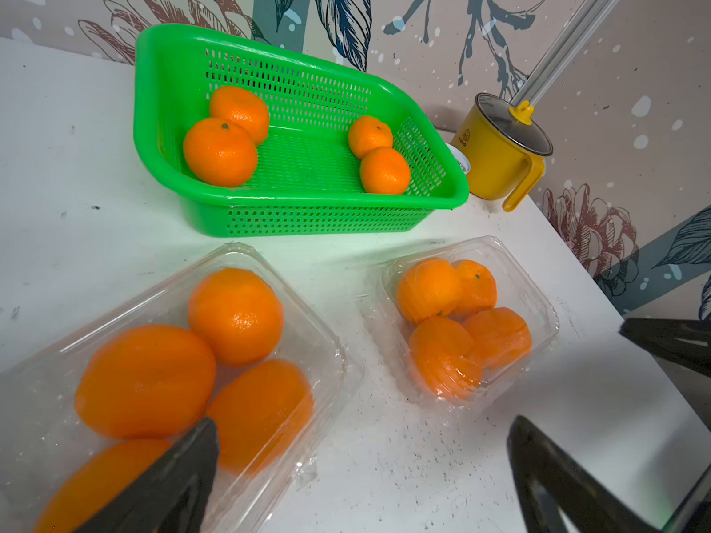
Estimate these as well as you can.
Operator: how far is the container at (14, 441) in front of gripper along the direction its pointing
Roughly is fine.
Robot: Around 2 inches to go.
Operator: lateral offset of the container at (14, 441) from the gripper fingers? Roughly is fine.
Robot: 9 inches to the left, more or less.
